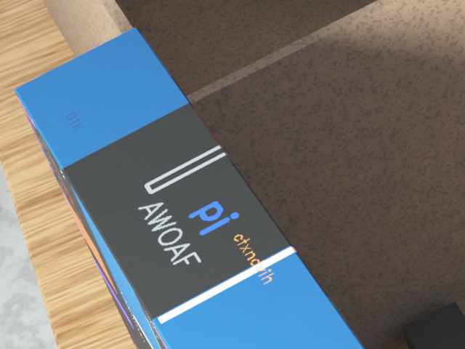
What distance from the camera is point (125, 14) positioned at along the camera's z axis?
3.907 feet

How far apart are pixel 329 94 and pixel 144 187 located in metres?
0.172

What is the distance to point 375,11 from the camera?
80.7 centimetres

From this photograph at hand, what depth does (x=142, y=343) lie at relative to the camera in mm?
773

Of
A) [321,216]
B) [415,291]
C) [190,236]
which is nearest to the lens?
[190,236]

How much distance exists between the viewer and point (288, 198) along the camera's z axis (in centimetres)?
85.6

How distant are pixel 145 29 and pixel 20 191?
143mm

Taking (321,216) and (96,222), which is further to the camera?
(321,216)

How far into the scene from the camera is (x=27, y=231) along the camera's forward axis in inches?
42.63

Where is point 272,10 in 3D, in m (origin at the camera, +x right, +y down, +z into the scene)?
(0.025, -0.103, 1.157)

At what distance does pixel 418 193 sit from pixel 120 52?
0.216m

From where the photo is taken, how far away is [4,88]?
1.176 metres

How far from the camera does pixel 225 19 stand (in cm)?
116.3

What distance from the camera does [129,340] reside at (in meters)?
1.006

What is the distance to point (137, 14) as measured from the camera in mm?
1188

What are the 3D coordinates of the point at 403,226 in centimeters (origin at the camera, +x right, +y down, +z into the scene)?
(8.4, 2.6, 90.1)

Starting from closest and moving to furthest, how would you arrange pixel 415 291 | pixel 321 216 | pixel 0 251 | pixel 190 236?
1. pixel 190 236
2. pixel 321 216
3. pixel 415 291
4. pixel 0 251

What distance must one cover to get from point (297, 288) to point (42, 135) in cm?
13.9

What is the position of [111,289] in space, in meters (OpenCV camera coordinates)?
(-0.052, 0.050, 0.794)

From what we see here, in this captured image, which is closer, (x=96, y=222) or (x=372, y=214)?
(x=96, y=222)

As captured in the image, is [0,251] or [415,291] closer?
[415,291]

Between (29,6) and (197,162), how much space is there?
57.0 centimetres

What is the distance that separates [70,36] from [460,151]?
336mm
